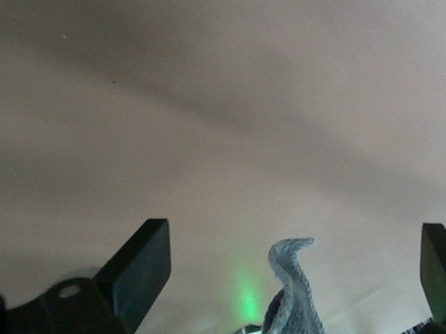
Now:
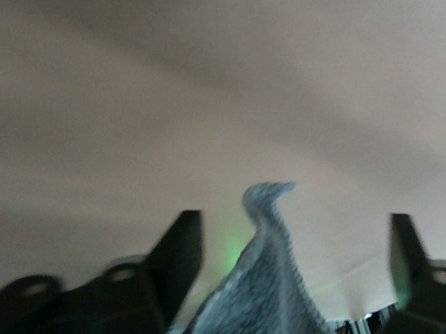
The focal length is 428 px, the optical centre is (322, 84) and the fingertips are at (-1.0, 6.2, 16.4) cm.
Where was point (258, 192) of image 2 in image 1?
[281, 248]
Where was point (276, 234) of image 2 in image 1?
[299, 286]
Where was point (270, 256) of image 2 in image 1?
[299, 312]
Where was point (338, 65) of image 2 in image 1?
[343, 105]
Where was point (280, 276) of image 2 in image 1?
[307, 328]
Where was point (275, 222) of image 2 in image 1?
[297, 273]
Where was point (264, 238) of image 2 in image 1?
[293, 296]
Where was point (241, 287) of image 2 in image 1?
out of view
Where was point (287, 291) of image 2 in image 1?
out of view
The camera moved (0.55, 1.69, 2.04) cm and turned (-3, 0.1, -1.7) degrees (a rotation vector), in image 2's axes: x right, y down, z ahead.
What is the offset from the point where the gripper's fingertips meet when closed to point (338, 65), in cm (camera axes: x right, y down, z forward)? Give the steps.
Match in image 1: (343, 105)
Lens distortion: small
Corrected for the turn = (343, 105) rotated by (3, -0.1, 1.7) degrees = (342, 83)
Disparity in y = 83 - 65 = 18 px
Pixels from centre = 83 - 84 = -1 px
Depth = (focal length * move down - pixels from centre * move ahead) / disparity = (428 * 1.69 - (-1) * 2.04) / 18 = (723.32 - (-2.04)) / 18 = 725.36 / 18 = 40.3 cm
Right of the camera = (x - centre x) * depth / focal length = (338 - 322) * 40.3 / 428 = 1.5 cm
Down from the camera = (y - centre y) * depth / focal length = (65 - 84) * 40.3 / 428 = -1.8 cm
Offset = (right, down, depth) - fingertips = (1.5, -1.8, 40.3) - (-1.0, 6.2, 16.4) = (2.5, -8.0, 23.9) cm
Between the fingers? no
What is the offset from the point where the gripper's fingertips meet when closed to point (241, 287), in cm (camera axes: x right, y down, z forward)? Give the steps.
Match in image 1: out of view, so can't triangulate
Estimated depth ≈ 16.9 cm
Right of the camera = (x - centre x) * depth / focal length = (241 - 322) * 16.9 / 428 = -3.2 cm
Down from the camera = (y - centre y) * depth / focal length = (287 - 84) * 16.9 / 428 = 8.0 cm
Offset = (right, down, depth) - fingertips = (-3.2, 8.0, 16.9) - (-1.0, 6.2, 16.4) = (-2.2, 1.8, 0.5) cm
Between the fingers? no
